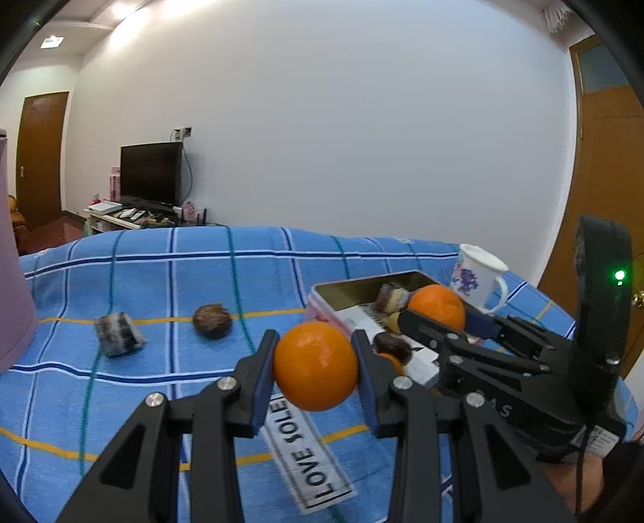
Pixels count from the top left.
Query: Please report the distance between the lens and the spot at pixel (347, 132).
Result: 113.1 cm from the camera.
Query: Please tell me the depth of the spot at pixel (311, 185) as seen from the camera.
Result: Depth: 129.5 cm.
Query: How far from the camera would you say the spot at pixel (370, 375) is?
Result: Its depth is about 8.4 cm.
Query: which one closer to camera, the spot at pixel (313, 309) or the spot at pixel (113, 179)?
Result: Closer: the spot at pixel (313, 309)
